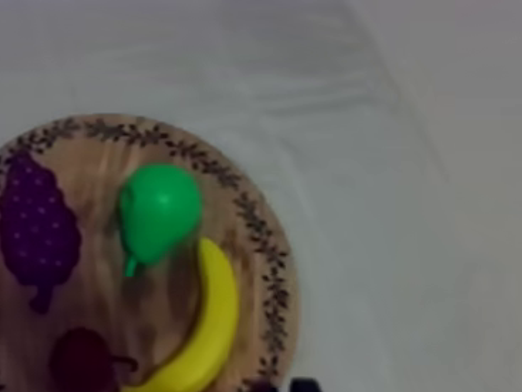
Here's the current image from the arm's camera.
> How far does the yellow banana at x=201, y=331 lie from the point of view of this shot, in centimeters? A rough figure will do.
The camera is 41cm from the yellow banana at x=201, y=331.
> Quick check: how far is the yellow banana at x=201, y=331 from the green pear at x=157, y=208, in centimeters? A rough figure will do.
Straight line: 10cm.
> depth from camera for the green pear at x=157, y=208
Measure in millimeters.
406mm from the camera.
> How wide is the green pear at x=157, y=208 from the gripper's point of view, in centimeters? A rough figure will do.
That'd be about 6cm.
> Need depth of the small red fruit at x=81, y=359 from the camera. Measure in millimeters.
Maybe 356mm.
